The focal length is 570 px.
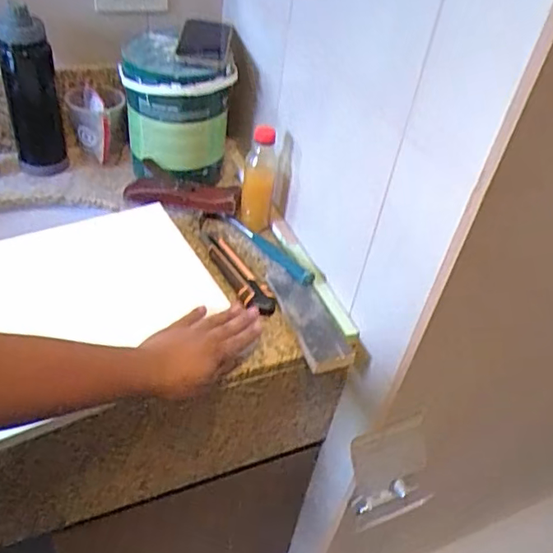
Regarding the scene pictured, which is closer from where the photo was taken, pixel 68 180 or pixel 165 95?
pixel 165 95

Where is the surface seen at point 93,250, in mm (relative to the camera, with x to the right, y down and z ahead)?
(-326, -46, 1005)

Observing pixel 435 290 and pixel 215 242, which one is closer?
pixel 435 290

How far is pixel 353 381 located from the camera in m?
0.828

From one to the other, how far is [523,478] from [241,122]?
43.39 inches

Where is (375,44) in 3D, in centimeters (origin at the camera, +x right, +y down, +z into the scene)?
(13.3, -31.2, 76.0)

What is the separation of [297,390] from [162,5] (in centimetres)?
69.9

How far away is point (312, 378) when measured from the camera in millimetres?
816

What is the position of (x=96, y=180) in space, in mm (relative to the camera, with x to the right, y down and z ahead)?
(-328, -175, 1030)

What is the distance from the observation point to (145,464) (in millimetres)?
783

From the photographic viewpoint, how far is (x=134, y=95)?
2.931 feet

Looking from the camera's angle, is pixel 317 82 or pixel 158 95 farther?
pixel 317 82

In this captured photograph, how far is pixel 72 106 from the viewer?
974mm

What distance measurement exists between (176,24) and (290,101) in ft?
0.921

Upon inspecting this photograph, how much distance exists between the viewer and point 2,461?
64.9 cm

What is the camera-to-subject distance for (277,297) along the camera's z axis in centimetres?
82.2

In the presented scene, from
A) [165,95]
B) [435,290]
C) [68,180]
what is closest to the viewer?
[435,290]

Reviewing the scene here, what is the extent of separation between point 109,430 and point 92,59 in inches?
26.05

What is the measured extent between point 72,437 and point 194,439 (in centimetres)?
18.2

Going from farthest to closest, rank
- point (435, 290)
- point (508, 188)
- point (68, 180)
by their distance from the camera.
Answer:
point (68, 180), point (508, 188), point (435, 290)

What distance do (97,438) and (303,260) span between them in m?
0.393

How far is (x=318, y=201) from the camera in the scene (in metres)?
1.151

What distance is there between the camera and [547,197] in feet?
2.637
